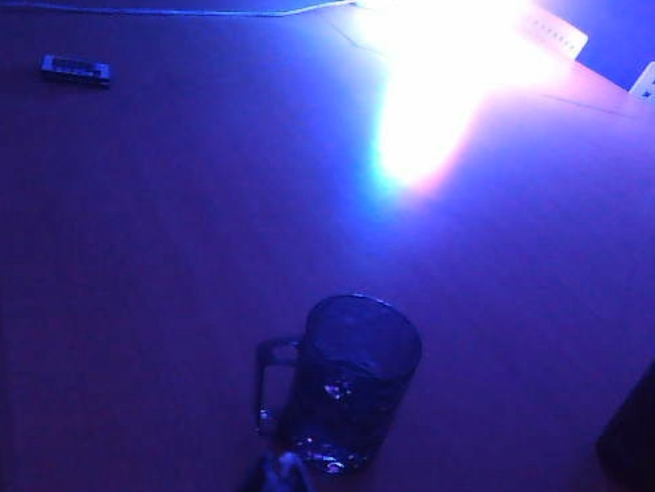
distance camera to the mug near (350, 380) (cm) = 35.6
distance camera to the surface at (583, 189) (cm) = 88.7
distance camera to the surface at (634, 250) (cm) = 76.6
distance camera to the surface at (289, 79) (cm) = 97.1
